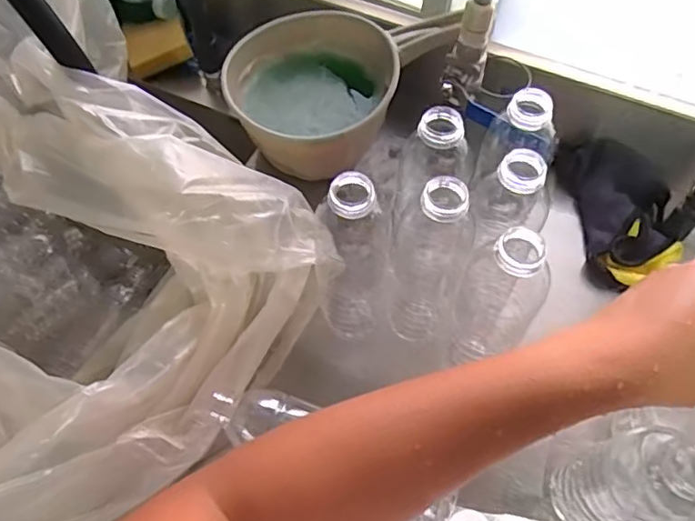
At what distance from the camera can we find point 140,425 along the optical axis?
1.546 feet

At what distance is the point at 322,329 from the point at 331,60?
31.2 centimetres

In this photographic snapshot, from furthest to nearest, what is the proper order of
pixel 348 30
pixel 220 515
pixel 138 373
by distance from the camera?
pixel 348 30
pixel 138 373
pixel 220 515

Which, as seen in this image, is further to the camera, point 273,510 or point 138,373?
point 138,373

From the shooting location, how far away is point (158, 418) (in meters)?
0.477

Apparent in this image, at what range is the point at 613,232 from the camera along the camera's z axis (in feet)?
1.952

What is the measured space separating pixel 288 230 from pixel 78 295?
27.1 cm

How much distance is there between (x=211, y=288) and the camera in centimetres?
52.6

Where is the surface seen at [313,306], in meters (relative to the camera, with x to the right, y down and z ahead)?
(-0.033, 0.044, 0.559)

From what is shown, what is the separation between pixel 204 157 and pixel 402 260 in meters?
0.206

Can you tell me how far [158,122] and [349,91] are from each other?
215 mm

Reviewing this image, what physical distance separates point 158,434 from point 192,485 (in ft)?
0.668

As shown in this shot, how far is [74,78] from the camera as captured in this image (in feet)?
1.652

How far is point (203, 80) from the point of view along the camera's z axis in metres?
0.756

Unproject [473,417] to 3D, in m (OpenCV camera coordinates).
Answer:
(0.063, 0.079, 0.292)

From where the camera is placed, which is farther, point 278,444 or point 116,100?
point 116,100

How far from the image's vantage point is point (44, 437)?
431 mm

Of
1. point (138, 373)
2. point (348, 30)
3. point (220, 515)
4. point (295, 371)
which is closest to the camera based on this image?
point (220, 515)

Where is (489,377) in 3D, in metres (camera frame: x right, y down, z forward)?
(0.073, 0.060, 0.300)

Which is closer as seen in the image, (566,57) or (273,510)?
(273,510)

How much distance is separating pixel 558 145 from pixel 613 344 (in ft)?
1.456

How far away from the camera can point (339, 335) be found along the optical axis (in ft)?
1.843

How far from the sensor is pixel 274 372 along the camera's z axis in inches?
21.64
